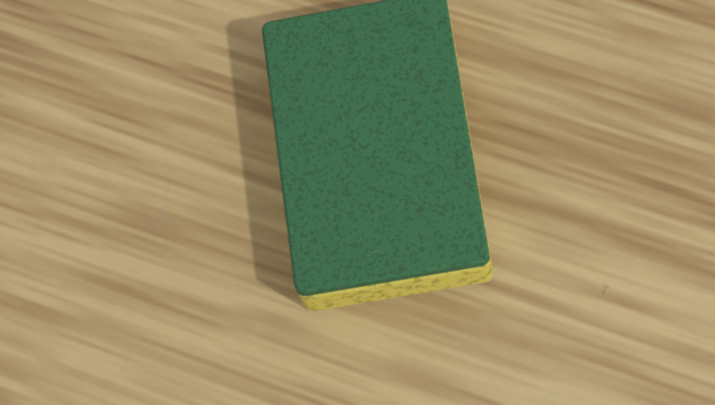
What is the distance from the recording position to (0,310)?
0.63m

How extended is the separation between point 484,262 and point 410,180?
0.122 feet

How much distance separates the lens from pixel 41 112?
652mm

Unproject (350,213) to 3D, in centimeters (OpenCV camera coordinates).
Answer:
(-0.2, 0.3, 59.7)

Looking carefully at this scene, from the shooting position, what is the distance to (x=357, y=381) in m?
0.60

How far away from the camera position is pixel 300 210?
59.9 centimetres

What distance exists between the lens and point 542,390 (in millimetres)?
593

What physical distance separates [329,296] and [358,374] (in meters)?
0.03

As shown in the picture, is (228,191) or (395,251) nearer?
(395,251)

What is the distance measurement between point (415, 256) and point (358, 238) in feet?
0.07

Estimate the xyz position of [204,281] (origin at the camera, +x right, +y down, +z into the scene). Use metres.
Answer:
(-0.053, 0.027, 0.622)

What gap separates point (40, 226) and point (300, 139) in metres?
0.10

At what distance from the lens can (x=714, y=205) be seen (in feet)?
1.99

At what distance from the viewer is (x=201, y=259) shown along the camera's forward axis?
2.049 ft

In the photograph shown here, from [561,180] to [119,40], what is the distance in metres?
0.17

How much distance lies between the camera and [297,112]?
0.61 metres

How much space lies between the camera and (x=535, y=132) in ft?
2.05

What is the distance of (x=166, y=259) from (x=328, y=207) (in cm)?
6.6

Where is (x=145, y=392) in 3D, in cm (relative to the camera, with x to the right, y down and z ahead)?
(-7.2, 6.4, 61.1)
